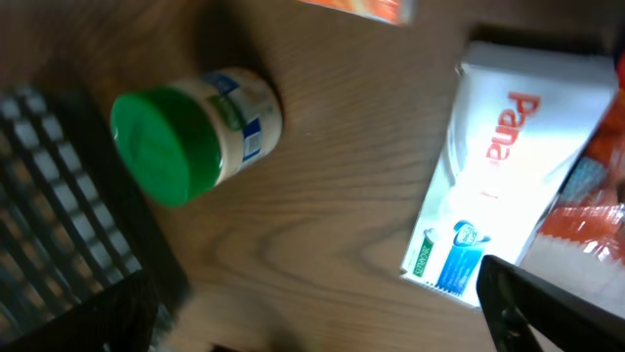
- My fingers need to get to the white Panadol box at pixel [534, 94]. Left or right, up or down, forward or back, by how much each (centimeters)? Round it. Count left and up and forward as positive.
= (-8, 5, 5)
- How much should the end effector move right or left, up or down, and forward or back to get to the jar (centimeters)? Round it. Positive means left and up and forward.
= (6, 3, 9)
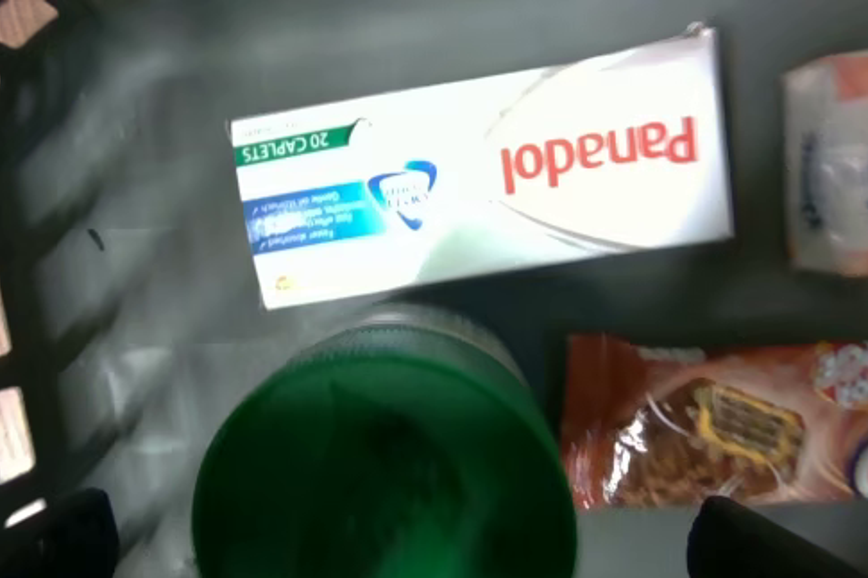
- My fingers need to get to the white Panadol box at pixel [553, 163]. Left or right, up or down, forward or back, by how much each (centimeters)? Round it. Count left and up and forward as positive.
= (-4, 4, 7)
